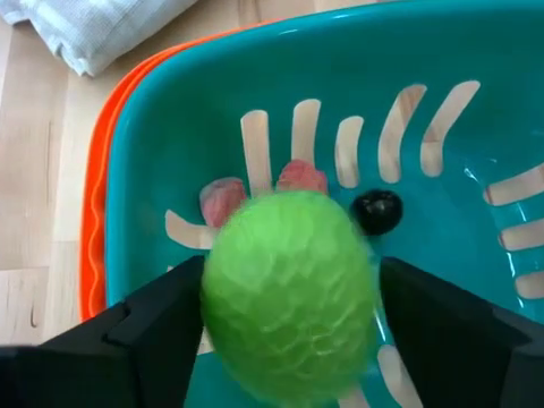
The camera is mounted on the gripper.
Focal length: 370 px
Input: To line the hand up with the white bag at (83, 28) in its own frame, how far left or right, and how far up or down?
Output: Left: 11.8cm, then up: 8.2cm.
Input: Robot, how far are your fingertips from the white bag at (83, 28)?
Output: 20.5cm.
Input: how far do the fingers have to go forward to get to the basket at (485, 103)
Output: 9.7cm.
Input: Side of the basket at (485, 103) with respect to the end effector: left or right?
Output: Right.
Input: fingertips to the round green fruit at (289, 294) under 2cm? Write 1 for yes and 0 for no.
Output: 0
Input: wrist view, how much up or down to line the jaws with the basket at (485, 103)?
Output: Up: 4.2cm.
